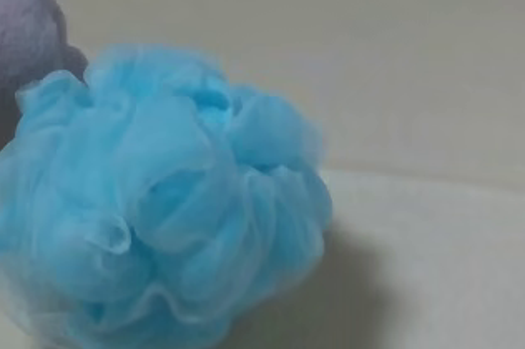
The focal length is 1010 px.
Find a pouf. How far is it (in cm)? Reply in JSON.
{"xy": [152, 205], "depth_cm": 35.7}
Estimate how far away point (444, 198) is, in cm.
50.9
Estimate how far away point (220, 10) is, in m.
0.610
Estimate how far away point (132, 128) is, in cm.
37.4
